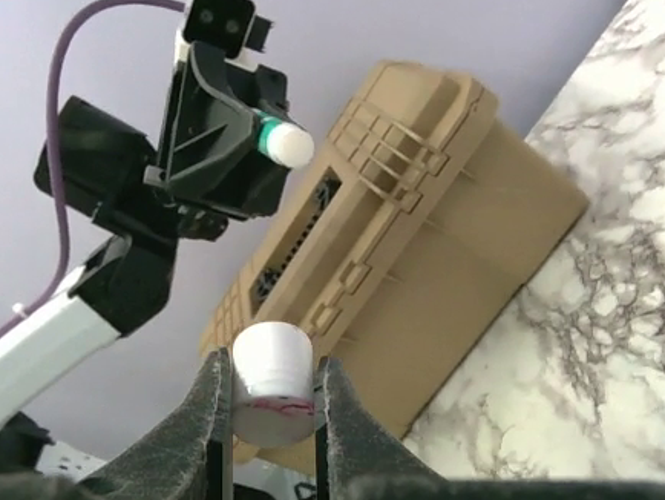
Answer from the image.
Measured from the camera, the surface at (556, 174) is 0.580m away.
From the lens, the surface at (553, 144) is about 0.716m away.
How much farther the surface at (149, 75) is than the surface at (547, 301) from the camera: 0.135m.
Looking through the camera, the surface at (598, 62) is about 0.728m away.
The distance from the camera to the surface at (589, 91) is 0.711m.
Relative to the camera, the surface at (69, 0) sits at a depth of 0.681m.
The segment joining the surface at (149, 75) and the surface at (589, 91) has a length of 0.516m.
